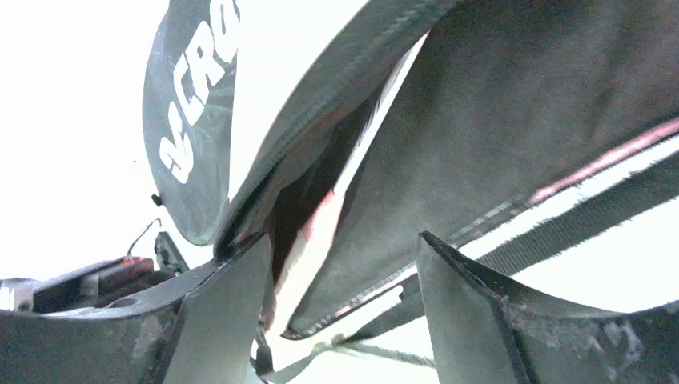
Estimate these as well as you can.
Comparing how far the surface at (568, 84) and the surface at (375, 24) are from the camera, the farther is the surface at (568, 84).
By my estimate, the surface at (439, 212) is 232 millimetres from the camera.
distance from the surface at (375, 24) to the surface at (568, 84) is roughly 126 millimetres
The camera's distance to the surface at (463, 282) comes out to 90 millimetres.
